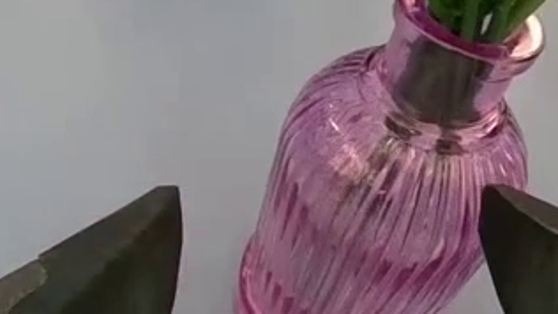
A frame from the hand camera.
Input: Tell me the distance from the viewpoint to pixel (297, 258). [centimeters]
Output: Along the camera's viewing axis, pixel (297, 258) is 14.3 centimeters out.
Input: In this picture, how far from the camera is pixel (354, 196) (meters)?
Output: Pixel (354, 196) sits 0.122 meters from the camera.
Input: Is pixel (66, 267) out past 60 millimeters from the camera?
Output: Yes
